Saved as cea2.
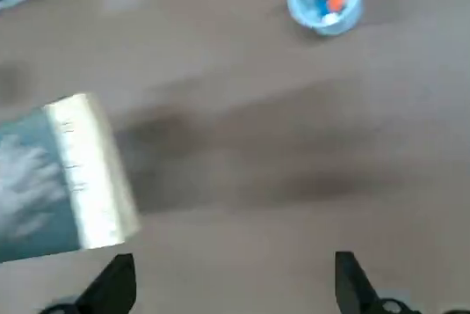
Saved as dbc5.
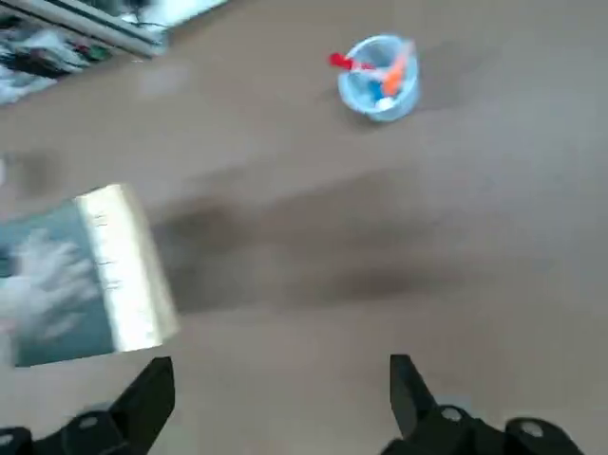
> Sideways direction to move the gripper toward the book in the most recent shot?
left
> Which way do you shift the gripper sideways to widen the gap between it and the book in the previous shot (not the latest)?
right
